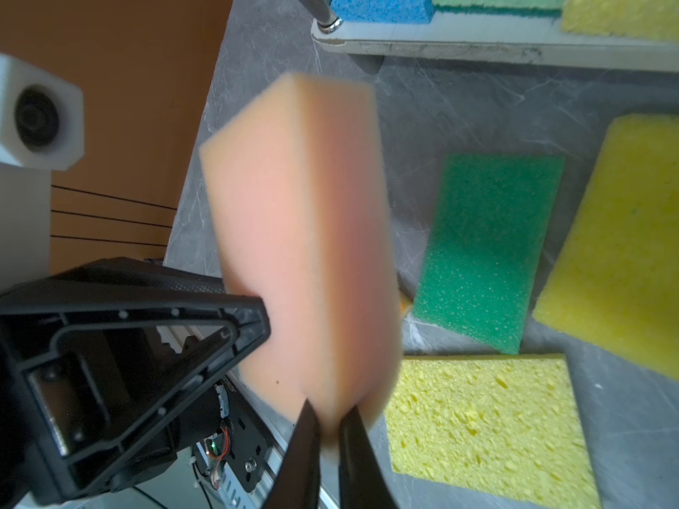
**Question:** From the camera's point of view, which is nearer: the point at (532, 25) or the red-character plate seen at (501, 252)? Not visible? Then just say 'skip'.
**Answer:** skip

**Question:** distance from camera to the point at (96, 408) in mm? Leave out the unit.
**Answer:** 98

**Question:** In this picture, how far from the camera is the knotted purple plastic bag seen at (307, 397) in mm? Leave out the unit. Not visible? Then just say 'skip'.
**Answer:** skip

